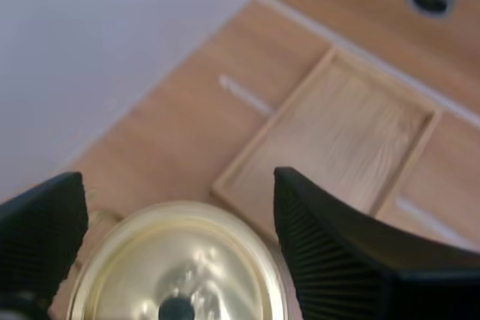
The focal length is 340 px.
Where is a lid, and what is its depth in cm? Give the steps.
Location: (179, 261)
Edge pixels: (90, 261), (273, 261)
Size in the image = 273 - 90 = 183 px
Physical size ~ 14.8 cm
Distance from the camera = focal length * physical size / size in the image = 340 * 14.8 / 183 = 27.5 cm
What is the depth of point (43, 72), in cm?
26.8
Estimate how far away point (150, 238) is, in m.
0.28
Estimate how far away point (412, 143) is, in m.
0.41
